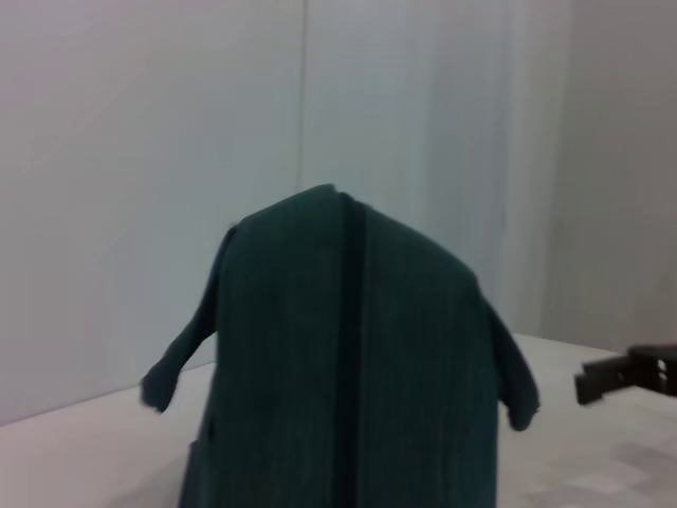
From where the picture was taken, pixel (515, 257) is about 1333 mm away.
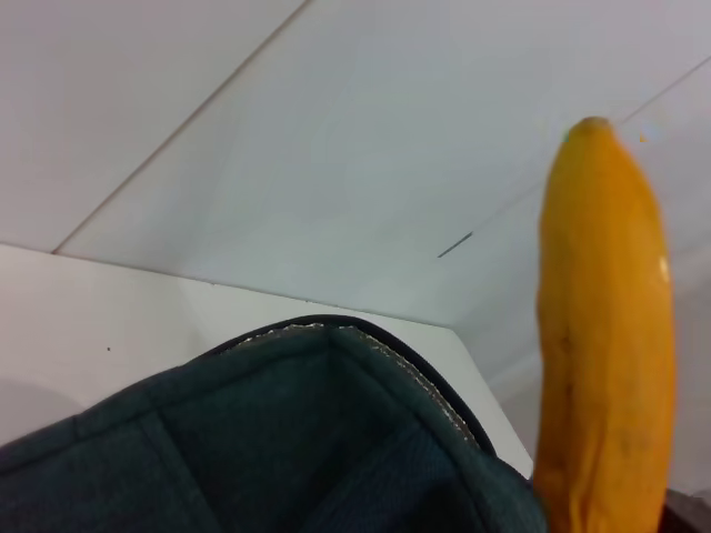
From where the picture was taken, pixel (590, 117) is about 563 mm away.
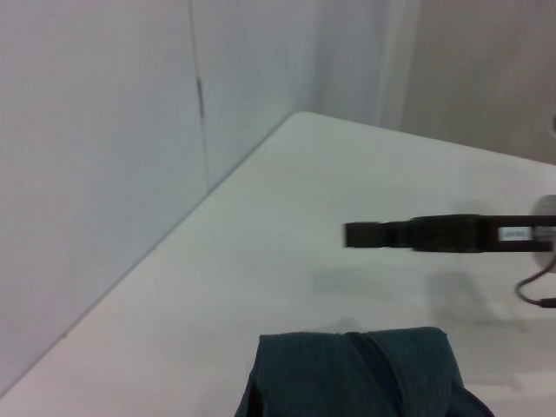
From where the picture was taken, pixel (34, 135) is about 372 mm away.
